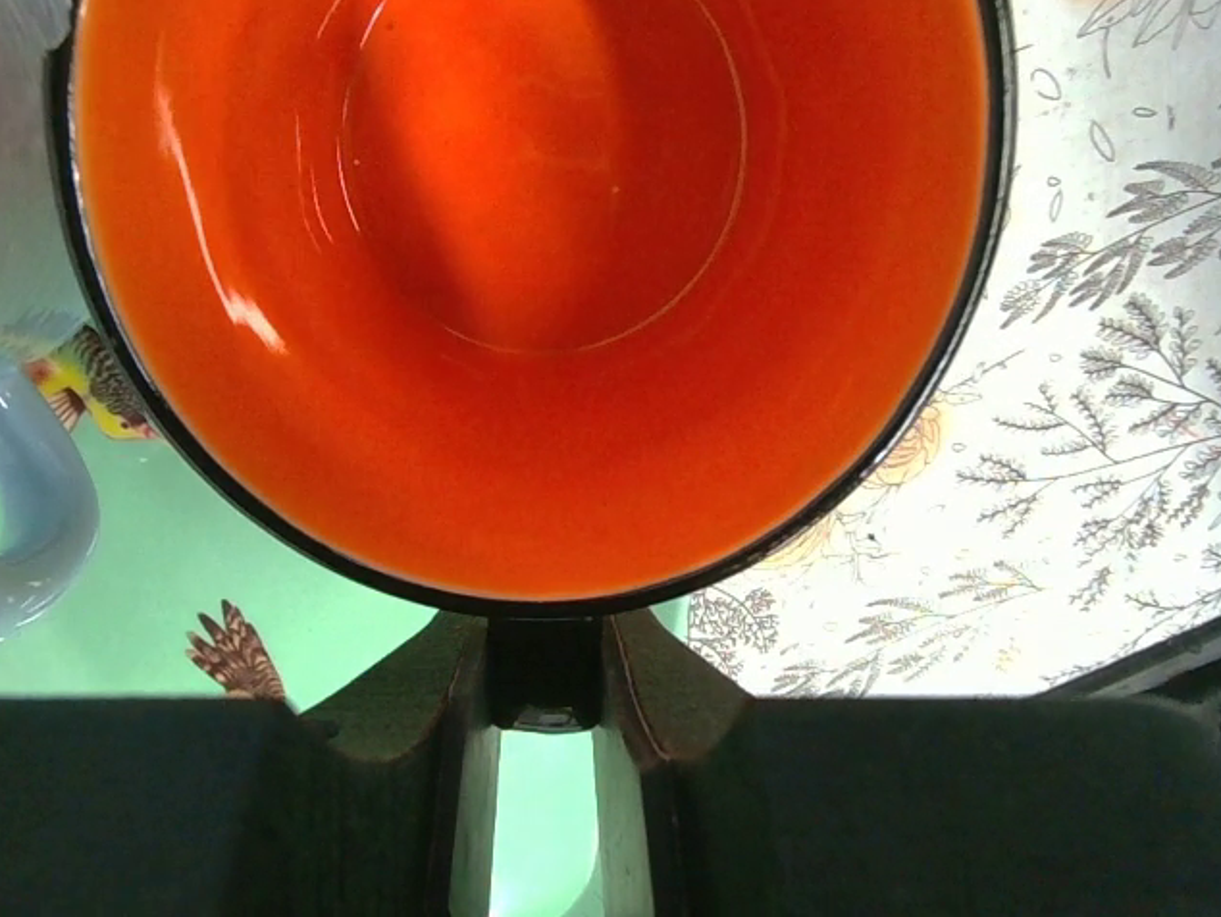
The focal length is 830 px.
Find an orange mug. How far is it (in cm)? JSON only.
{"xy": [534, 251], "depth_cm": 14.5}
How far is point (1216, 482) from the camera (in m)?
0.270
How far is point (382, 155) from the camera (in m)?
0.130
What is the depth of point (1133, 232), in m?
0.231
